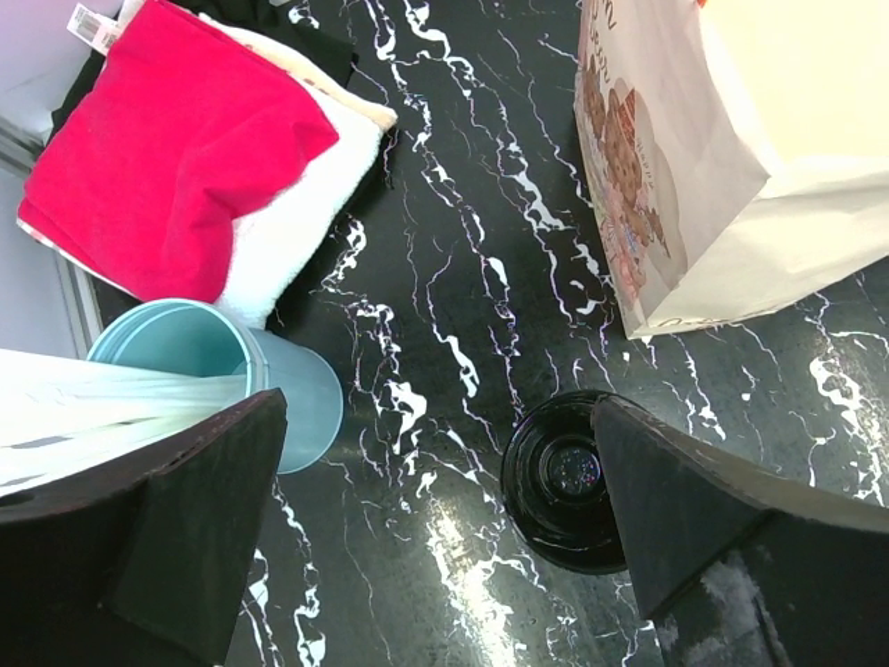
the bag at [732, 117] lateral position vs fingertips - 9.2 cm to the right
remaining stroke from fingertips to the bag at [732, 117] - 8.2 cm
